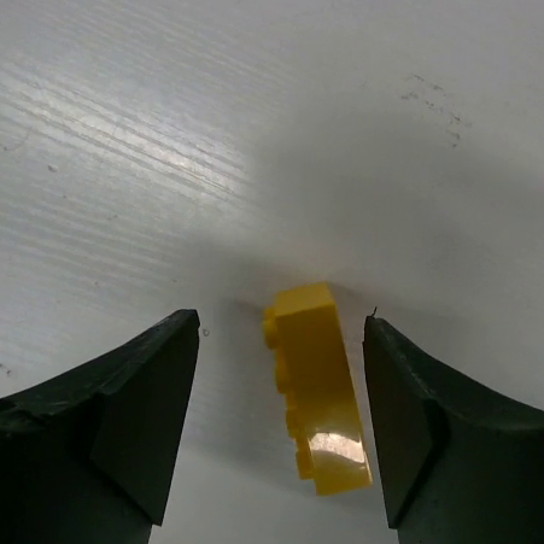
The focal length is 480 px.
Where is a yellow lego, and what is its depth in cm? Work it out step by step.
Position in the image: (320, 396)
Edge pixels: (294, 289), (336, 492)
Apparent size = sqrt((336 - 294)^2 + (492 - 289)^2) = 207 px
Physical size: about 6.8 cm
Distance = focal length * physical size / apparent size = 480 * 6.8 / 207 = 15.8 cm
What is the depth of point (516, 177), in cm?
16.8
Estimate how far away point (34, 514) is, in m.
0.063
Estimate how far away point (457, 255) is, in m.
0.172
